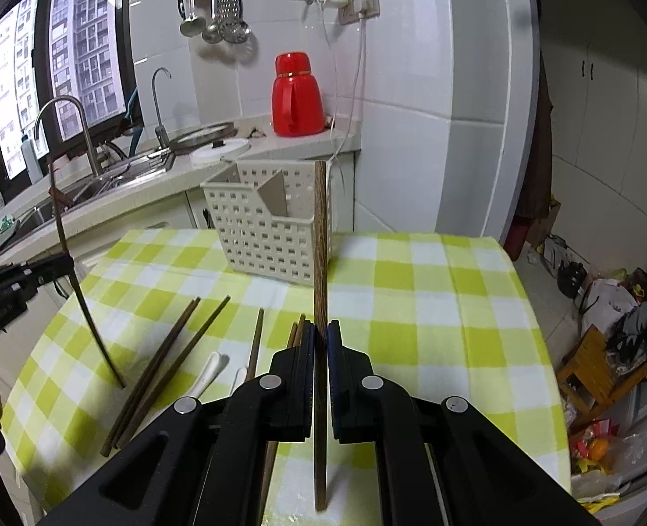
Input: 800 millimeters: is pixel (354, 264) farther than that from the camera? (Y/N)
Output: N
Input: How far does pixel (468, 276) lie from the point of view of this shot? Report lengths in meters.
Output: I'd say 0.361 meters.
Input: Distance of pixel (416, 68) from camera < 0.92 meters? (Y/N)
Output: Y
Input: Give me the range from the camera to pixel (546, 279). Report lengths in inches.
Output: Approximately 51.7 inches.
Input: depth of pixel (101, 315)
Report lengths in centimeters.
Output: Around 32.7 centimeters.
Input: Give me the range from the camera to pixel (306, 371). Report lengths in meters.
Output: About 0.084 meters.
